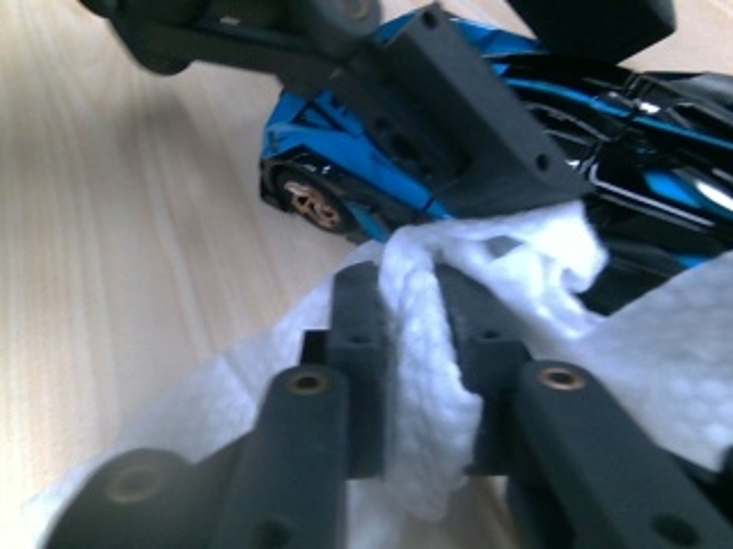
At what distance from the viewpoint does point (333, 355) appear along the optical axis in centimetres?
6.7

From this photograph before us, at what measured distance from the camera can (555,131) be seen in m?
0.096

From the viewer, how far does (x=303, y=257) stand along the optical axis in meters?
0.132

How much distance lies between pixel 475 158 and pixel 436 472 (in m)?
0.045

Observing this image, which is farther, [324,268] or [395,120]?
[324,268]

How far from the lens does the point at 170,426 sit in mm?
102

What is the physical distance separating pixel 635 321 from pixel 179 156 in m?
0.140

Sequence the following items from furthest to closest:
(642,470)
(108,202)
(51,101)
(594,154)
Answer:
(51,101) > (108,202) > (594,154) > (642,470)

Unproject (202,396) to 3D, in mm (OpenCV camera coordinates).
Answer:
(-35, 26, 105)

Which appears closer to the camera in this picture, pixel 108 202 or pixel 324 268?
pixel 324 268

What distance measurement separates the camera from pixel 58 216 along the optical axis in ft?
0.511

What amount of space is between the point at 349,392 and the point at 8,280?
0.131 metres

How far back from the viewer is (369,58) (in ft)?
0.234

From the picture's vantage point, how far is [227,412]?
102mm

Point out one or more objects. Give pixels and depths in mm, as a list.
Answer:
- soft white wipe (553,309): 78 mm

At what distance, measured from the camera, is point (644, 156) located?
0.302ft

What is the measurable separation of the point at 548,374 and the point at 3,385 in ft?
0.440

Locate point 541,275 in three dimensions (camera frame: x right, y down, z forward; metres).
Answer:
(0.027, 0.000, 0.076)
